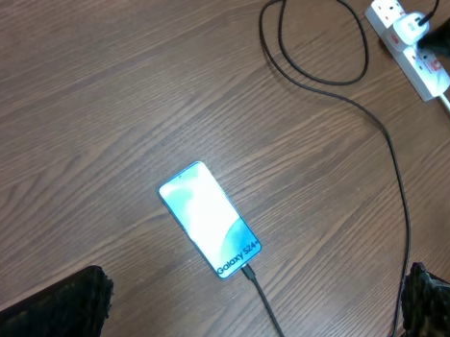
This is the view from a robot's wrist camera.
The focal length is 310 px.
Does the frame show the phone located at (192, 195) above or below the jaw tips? Above
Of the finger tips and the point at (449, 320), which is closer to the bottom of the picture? The point at (449, 320)
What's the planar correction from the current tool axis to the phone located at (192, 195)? Left 9.6 centimetres, down 15.1 centimetres
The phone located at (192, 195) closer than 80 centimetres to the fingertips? Yes
